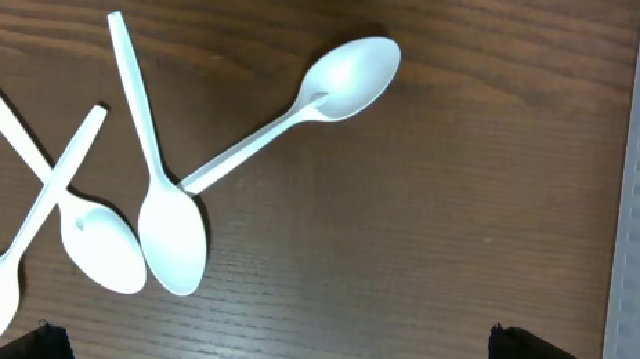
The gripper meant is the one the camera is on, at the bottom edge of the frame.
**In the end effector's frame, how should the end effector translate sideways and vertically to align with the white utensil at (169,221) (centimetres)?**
Shift 6.1 centimetres to the left and 5.6 centimetres down.

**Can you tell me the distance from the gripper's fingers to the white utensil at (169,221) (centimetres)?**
Estimated at 17.5 centimetres.

